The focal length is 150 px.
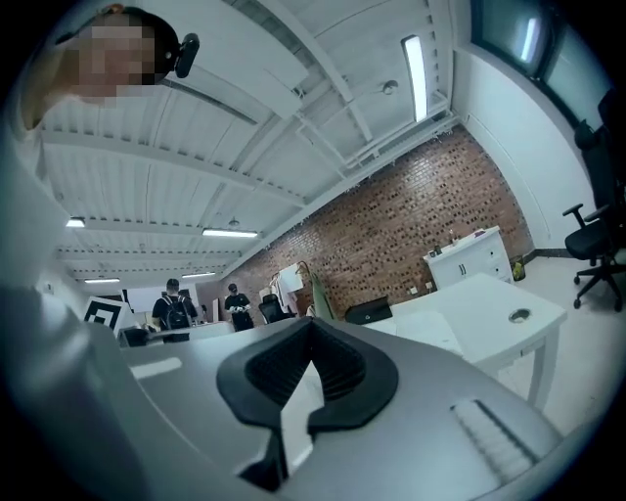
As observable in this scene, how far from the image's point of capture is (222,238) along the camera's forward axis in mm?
3542

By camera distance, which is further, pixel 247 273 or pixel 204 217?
pixel 247 273

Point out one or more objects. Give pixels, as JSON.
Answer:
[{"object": "table", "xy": [489, 303]}]

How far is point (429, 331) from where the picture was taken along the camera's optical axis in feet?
1.085

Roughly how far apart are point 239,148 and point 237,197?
101.4 centimetres

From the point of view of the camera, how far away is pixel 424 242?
189.9cm

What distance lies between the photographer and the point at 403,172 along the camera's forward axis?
6.766ft

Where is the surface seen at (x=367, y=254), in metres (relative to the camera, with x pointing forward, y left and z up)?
(2.406, -0.907, -0.161)

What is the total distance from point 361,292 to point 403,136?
2.798m

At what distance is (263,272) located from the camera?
4.004 m

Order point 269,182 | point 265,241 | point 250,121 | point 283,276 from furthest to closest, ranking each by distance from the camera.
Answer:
point 265,241 > point 283,276 > point 269,182 > point 250,121

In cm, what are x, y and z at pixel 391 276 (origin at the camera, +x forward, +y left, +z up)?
(216.1, -124.1, -49.3)

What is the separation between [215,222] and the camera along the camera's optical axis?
2.829 m

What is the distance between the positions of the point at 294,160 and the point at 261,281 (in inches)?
129.12

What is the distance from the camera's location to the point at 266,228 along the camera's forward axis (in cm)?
391.0

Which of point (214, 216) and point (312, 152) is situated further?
point (214, 216)

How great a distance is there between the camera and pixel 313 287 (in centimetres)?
248.1

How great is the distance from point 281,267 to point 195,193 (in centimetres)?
242.8
